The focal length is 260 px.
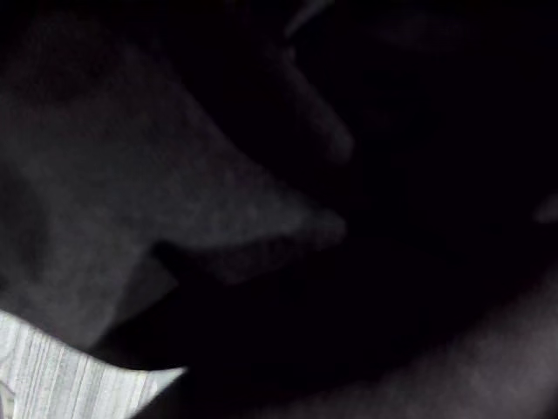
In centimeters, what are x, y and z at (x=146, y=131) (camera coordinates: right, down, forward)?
(-3.7, -2.3, 7.1)

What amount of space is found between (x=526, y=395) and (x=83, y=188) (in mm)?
98

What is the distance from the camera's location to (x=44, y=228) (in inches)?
2.66

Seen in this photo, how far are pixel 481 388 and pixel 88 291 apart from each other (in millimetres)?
76

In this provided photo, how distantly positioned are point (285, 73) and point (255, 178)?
26 millimetres

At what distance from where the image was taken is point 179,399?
4.2 cm

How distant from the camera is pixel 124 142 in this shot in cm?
7.4

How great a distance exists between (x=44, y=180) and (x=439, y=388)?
3.64 inches

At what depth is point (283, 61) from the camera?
64 mm

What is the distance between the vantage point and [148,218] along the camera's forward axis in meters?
0.070

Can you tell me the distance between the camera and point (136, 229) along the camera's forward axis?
0.234 feet

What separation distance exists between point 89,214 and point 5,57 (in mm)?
40

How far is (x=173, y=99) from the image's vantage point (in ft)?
0.200

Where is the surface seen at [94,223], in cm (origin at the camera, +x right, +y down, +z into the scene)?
(-5.2, 0.2, 7.3)

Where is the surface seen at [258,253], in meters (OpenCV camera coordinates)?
(-0.006, 0.009, 0.062)

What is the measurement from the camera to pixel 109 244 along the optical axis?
0.236 ft

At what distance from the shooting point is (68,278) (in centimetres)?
6.6

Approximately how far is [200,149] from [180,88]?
0.046 ft
